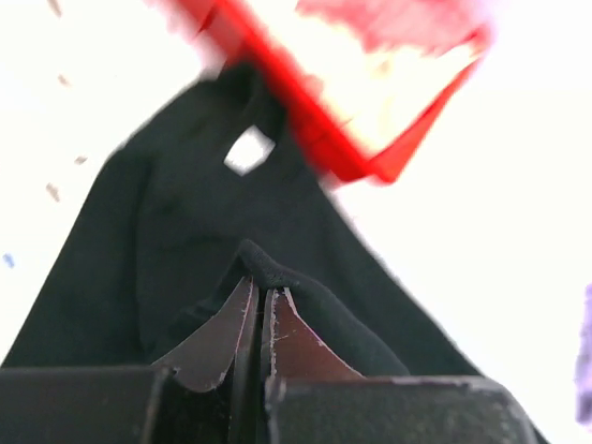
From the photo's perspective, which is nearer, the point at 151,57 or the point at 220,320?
the point at 220,320

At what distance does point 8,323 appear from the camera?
0.894ft

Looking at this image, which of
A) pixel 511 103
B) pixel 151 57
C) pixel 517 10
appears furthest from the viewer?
pixel 511 103

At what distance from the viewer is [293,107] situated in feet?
1.241

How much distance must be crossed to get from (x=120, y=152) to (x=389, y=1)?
32.1 centimetres

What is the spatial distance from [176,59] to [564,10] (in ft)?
1.471

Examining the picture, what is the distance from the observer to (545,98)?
1.910 ft

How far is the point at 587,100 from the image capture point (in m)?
0.559

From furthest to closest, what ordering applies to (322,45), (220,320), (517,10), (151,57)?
(517,10) → (322,45) → (151,57) → (220,320)

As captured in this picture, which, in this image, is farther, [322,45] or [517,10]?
[517,10]

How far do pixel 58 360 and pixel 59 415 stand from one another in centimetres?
29.6

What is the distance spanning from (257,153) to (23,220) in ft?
0.637

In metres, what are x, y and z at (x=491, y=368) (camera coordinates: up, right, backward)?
(-0.175, 0.234, -0.503)

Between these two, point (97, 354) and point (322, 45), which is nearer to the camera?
point (97, 354)

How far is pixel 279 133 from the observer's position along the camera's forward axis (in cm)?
39.4

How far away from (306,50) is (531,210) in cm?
44.2

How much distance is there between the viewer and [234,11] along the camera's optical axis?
326 millimetres

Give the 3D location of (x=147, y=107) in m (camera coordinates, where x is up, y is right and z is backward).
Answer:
(0.097, -0.127, -0.352)

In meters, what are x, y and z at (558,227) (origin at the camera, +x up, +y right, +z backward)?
(-0.009, 0.399, -0.639)

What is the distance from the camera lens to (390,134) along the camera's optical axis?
43.1cm

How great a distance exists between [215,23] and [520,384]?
1.776 feet

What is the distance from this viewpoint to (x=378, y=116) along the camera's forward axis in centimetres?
44.2

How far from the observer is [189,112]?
0.361 metres
